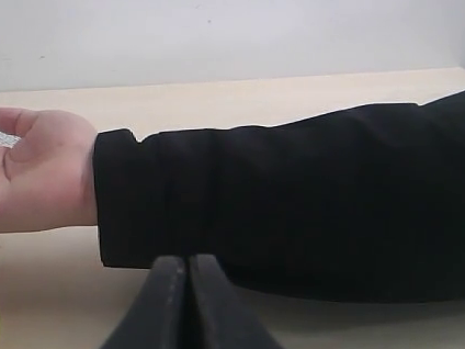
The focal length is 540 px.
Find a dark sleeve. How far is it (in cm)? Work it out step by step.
Position in the image: (374, 202)
Opposite edges: (312, 117), (327, 298)
Apparent size = √((327 − 312)² + (298 − 117)²) = 182 px
True size ≈ 10.5 cm
Depth = focal length × true size / apparent size = 540 × 10.5 / 182 = 31.2 cm
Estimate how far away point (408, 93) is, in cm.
66.0
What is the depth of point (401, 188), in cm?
28.4
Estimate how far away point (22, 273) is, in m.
0.402
